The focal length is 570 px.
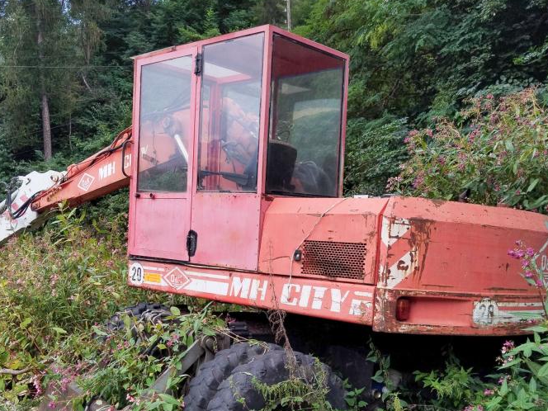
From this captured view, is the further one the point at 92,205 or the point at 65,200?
the point at 92,205

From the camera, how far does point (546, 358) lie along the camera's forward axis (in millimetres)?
2503

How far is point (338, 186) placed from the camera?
405 cm

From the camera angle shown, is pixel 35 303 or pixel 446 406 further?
pixel 35 303

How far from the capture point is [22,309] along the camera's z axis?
4718 mm

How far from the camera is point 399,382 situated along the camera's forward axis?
10.6 feet

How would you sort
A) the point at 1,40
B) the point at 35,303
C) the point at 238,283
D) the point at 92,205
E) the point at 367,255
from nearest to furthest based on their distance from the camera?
the point at 367,255 < the point at 238,283 < the point at 35,303 < the point at 92,205 < the point at 1,40

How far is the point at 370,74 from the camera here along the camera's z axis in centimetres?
1161

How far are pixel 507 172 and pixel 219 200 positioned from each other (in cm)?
220

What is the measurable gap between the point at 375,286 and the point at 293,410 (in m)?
0.71

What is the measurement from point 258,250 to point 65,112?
16.6 m

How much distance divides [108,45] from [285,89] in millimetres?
18459

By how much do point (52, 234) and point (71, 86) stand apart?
1375cm

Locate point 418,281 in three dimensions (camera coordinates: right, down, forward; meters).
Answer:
(0.72, 0.38, 2.83)

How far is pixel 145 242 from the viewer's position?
403 cm

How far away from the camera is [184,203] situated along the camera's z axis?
12.2 ft

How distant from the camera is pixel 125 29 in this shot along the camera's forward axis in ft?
67.2

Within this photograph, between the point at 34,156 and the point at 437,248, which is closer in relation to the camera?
the point at 437,248

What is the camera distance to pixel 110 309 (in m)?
4.84

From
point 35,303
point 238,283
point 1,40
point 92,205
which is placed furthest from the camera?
point 1,40

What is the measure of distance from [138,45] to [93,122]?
10.3 ft

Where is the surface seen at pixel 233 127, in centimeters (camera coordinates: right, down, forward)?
(-25, -49, 360)

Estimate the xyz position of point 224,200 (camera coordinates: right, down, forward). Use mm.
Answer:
(-300, -28, 3458)
